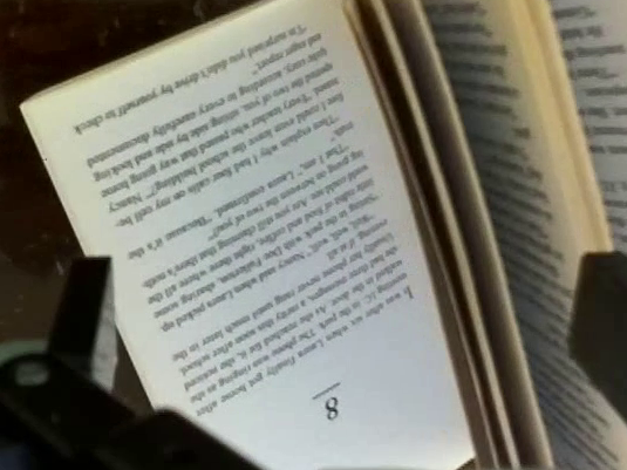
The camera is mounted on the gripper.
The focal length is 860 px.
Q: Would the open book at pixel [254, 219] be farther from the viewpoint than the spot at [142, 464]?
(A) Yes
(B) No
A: A
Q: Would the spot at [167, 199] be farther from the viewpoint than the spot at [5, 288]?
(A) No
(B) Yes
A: A
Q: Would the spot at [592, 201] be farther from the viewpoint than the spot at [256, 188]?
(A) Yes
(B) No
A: B
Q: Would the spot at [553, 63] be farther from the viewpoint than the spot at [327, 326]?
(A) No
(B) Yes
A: A
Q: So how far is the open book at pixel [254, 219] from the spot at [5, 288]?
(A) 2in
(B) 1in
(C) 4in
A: C
